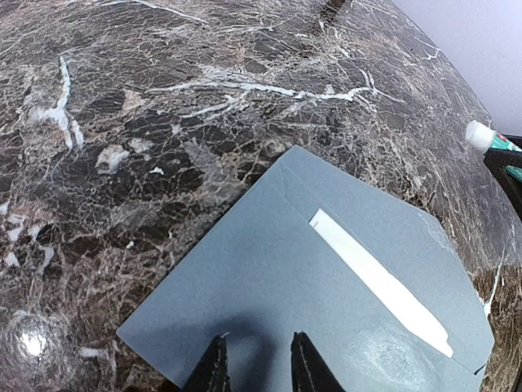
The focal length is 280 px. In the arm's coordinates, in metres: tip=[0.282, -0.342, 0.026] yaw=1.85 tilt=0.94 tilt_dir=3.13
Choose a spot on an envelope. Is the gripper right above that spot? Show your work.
Envelope: at (267, 277)
Where the gripper would land: (250, 344)
Offset right in the picture ≈ 0.008 m
Offset up in the picture ≈ 0.029 m
Picture right, in the arm's axes = (cos(yaw), sin(yaw)) = (cos(1.85), sin(1.85)) = (-0.276, 0.961)
Picture up, in the arm's axes = (-sin(yaw), cos(yaw)) = (-0.961, -0.276)
Move = offset right · picture right + offset up · picture up = 0.008 · (-0.276, 0.961) + 0.029 · (-0.961, -0.276) = (-0.030, 0.000) m
Goal = tip + move = (0.282, -0.342) + (-0.030, 0.000) = (0.252, -0.342) m
Length of the move = √((-0.030)² + 0.000²) = 0.030 m
Lined up (within 0.02 m)? 0.030 ≥ 0.02, so no
